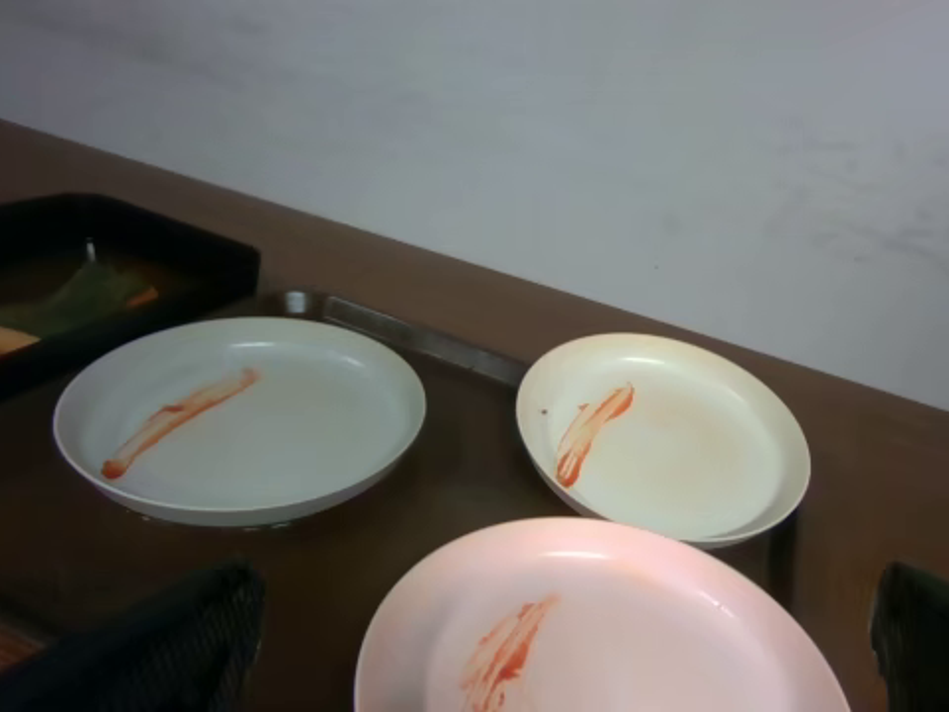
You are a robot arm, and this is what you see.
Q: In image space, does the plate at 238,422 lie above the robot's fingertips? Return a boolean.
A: true
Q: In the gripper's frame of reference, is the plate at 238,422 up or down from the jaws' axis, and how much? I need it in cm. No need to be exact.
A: 12 centimeters down
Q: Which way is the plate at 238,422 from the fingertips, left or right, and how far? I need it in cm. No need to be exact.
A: 19 centimeters to the left
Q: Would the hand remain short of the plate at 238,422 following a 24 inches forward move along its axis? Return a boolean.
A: false
